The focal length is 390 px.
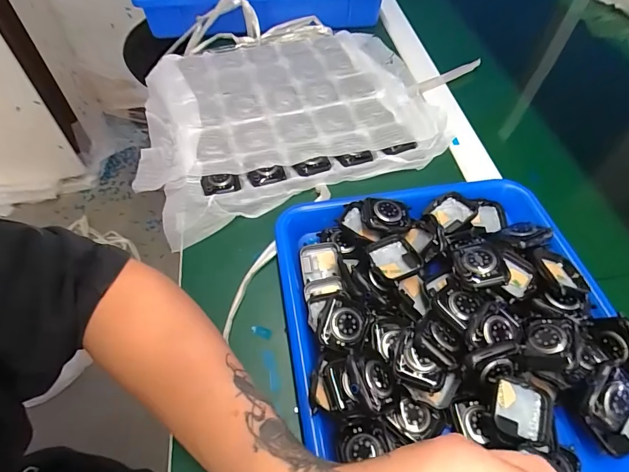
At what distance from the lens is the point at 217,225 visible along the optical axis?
37.5 centimetres

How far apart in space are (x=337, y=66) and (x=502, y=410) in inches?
17.48

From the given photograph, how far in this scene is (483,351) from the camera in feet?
0.89

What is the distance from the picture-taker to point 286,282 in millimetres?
334

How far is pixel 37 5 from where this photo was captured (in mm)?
1205

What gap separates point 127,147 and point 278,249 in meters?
1.41

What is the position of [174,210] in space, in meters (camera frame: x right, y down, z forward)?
(-0.139, -0.025, 0.388)

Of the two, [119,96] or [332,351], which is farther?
[119,96]

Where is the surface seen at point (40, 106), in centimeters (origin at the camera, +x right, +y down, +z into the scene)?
(-80.1, -38.0, 114.2)

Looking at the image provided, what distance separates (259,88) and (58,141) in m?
1.04

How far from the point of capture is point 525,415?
10.47 inches

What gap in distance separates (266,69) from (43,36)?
1117 millimetres

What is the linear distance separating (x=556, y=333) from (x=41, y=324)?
346 millimetres

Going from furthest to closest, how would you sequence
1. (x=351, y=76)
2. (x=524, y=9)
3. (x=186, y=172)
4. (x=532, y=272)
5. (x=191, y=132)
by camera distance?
(x=524, y=9) > (x=351, y=76) > (x=191, y=132) > (x=186, y=172) > (x=532, y=272)

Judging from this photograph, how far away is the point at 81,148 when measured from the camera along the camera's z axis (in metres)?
1.31

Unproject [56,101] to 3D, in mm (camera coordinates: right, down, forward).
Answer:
(-783, -408, 1184)

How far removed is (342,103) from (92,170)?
1194 millimetres

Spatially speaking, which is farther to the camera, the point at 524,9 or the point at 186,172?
the point at 524,9

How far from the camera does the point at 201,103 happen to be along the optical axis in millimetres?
489

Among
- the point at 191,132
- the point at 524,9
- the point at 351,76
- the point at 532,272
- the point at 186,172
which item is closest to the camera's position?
the point at 532,272

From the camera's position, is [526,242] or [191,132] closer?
[526,242]

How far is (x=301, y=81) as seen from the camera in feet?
1.69

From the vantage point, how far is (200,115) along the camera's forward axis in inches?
18.52
